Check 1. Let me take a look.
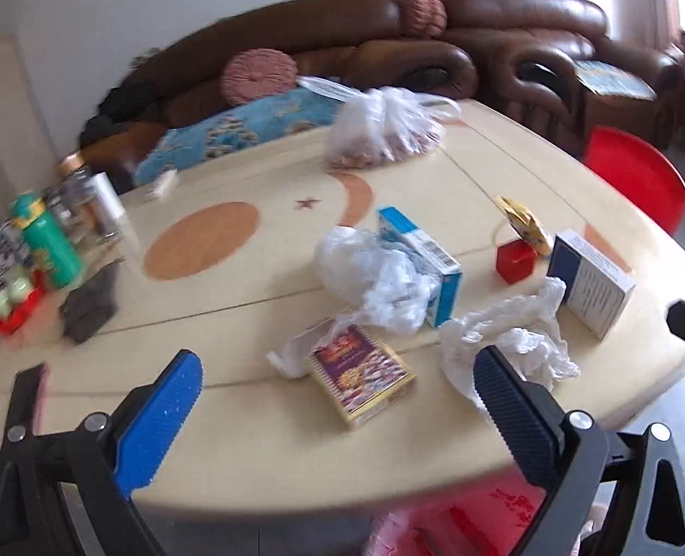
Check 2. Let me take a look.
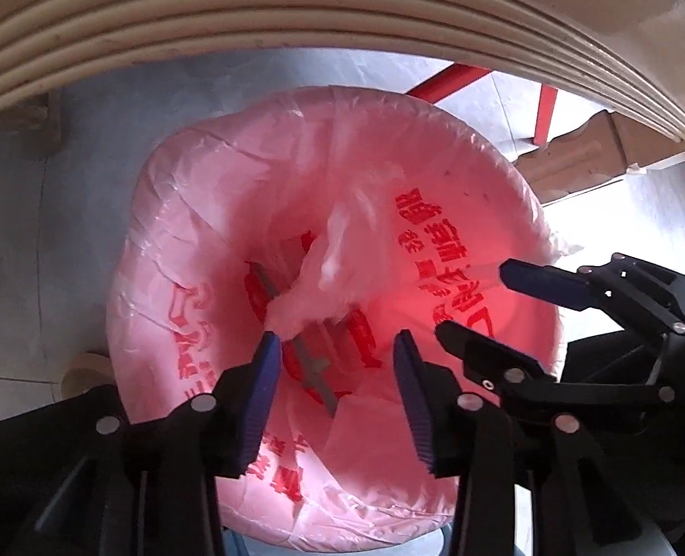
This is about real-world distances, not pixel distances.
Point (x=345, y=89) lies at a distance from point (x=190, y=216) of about 10.2 cm.
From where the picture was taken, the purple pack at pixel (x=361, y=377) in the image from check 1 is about 24.1 cm away.
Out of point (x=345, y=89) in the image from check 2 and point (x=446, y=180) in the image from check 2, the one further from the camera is point (x=446, y=180) in the image from check 2.
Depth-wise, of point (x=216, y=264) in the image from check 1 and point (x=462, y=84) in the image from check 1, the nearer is point (x=216, y=264) in the image from check 1.
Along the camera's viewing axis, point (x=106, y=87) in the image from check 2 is 35.0 cm out.
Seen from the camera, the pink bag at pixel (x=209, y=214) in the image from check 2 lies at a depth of 16.9 cm.
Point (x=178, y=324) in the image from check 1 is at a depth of 35.4 cm.
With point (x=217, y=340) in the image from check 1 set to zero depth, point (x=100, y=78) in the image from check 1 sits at 116.0 cm.
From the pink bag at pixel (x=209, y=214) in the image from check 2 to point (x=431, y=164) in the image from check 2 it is 13.8 cm.
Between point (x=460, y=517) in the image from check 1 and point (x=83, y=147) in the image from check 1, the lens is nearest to point (x=460, y=517) in the image from check 1.
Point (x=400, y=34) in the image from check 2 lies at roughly 6.9 cm from the camera.
